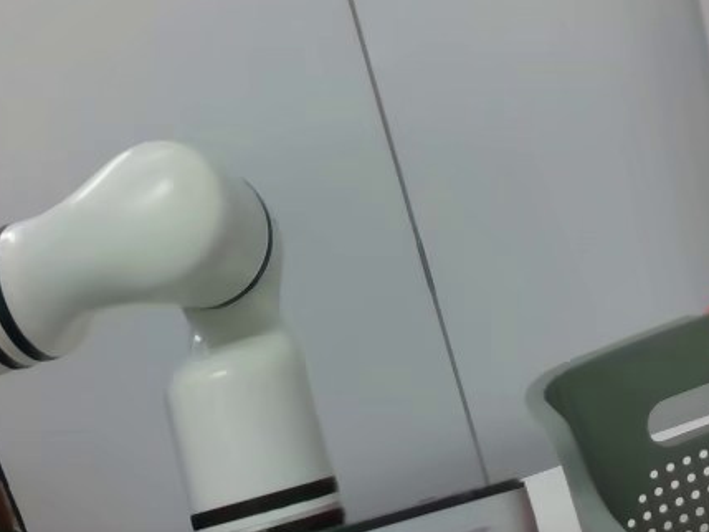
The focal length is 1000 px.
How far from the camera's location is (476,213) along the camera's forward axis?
838 mm

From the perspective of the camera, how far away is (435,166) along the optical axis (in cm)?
82.7

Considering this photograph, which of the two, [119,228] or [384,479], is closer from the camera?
[119,228]

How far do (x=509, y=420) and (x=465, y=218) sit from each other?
0.184 meters

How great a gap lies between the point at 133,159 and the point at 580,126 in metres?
0.514

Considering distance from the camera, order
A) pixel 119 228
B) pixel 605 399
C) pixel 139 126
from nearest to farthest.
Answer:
1. pixel 119 228
2. pixel 605 399
3. pixel 139 126

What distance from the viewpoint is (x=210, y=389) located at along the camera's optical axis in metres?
0.430

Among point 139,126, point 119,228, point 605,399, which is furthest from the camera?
point 139,126

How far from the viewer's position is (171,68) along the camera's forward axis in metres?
0.793

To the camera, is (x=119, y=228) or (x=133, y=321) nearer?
(x=119, y=228)

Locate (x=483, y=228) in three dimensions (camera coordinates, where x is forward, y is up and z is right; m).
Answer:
(0.842, 0.031, 0.107)

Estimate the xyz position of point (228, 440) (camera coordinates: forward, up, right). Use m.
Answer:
(0.427, -0.075, -0.054)

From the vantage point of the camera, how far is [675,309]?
0.870m

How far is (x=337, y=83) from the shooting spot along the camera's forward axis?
807mm

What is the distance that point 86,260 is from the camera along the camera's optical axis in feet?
1.314

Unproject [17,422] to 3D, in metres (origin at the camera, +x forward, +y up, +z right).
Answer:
(0.833, -0.131, -0.283)

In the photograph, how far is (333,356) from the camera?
0.852 metres

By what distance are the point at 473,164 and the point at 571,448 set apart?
1.365 feet

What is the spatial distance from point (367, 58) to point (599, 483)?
1.348 feet

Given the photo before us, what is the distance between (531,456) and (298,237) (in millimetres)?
285

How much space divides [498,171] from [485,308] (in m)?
0.117

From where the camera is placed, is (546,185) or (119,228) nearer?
(119,228)

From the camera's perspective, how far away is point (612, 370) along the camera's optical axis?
20.53 inches
